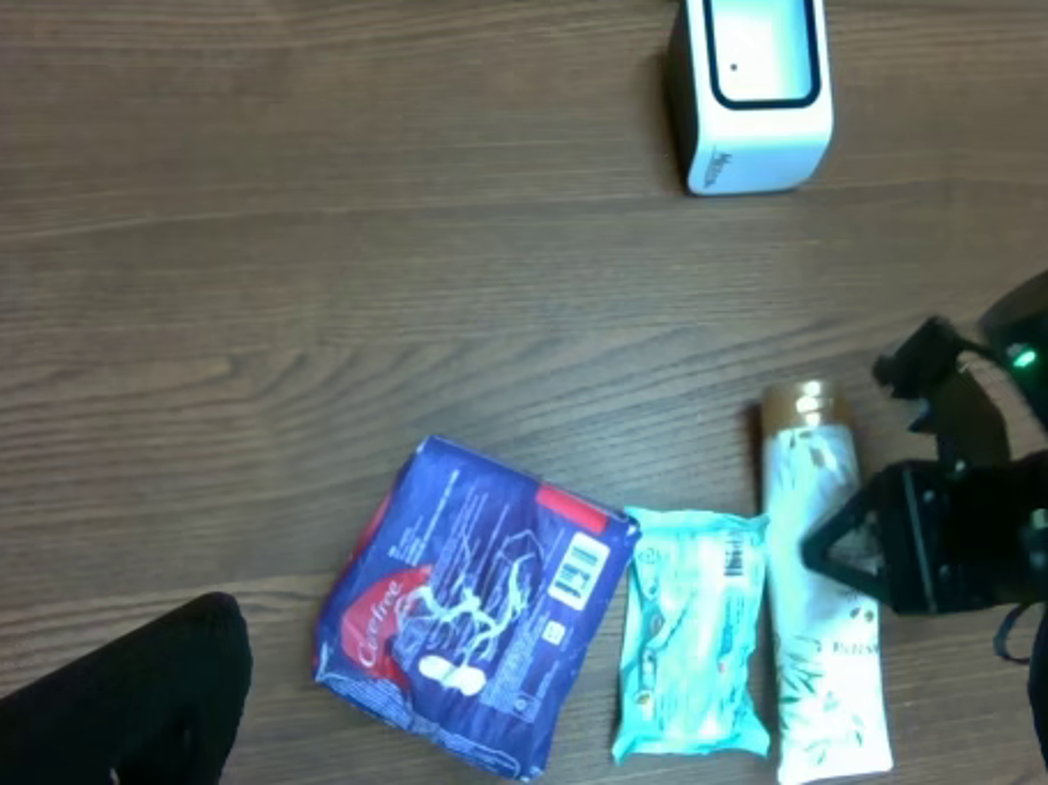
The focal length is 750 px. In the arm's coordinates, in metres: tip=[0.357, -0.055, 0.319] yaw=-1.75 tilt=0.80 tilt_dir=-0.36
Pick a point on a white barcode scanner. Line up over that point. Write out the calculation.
White barcode scanner: at (749, 44)
Going straight down, the gripper lands at: (514, 628)
Gap right in the image ≈ 0.119 m
Gap up in the image ≈ 0.335 m
Image right, in the arm's axes = (cos(yaw), sin(yaw)) = (cos(-1.75), sin(-1.75)) = (-0.178, -0.984)
Image up, in the arm's axes = (-sin(yaw), cos(yaw)) = (0.984, -0.178)
Move = gap right · image right + gap up · image up = 0.119 · (-0.178, -0.984) + 0.335 · (0.984, -0.178) = (0.308, -0.177) m
Target = tip + move = (0.357, -0.055) + (0.308, -0.177) = (0.665, -0.232) m
Length of the move = √(0.308² + (-0.177)²) = 0.355 m
Already lined up (within 0.02 m)? 0.355 ≥ 0.02, so no
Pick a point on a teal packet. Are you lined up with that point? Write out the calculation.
Teal packet: at (699, 567)
Going straight down, the gripper lands at: (514, 628)
Gap right in the image ≈ 0.099 m
Gap up in the image ≈ 0.033 m
Image right, in the arm's axes = (cos(yaw), sin(yaw)) = (cos(-1.75), sin(-1.75)) = (-0.178, -0.984)
Image up, in the arm's axes = (-sin(yaw), cos(yaw)) = (0.984, -0.178)
Move = gap right · image right + gap up · image up = 0.099 · (-0.178, -0.984) + 0.033 · (0.984, -0.178) = (0.015, -0.103) m
Target = tip + move = (0.357, -0.055) + (0.015, -0.103) = (0.372, -0.158) m
Length of the move = √(0.015² + (-0.103)²) = 0.104 m
Lined up (within 0.02 m)? 0.104 ≥ 0.02, so no
